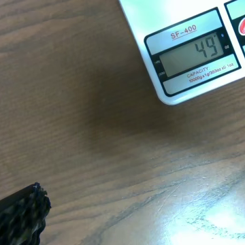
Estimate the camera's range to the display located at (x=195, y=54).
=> Roughly 17.8 cm
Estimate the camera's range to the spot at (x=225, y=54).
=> Roughly 17.5 cm
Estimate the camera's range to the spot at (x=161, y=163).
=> Roughly 19.3 cm
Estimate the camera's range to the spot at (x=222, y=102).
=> Roughly 18.7 cm
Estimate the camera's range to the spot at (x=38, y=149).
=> Roughly 21.5 cm
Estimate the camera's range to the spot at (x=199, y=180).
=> Roughly 18.6 cm
